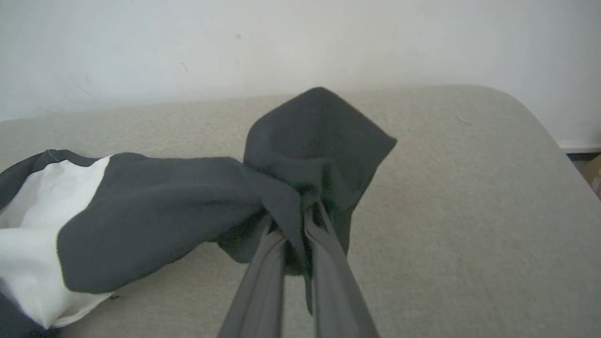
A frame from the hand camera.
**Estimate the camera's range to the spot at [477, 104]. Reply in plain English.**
I'd say 31.5 cm.

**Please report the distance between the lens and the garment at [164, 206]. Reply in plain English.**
It's roughly 14.5 cm from the lens.

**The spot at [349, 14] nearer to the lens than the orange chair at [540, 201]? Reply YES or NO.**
I can't answer that: there isn't an orange chair in the photo.

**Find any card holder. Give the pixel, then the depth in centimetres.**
I can't find the card holder in this picture.

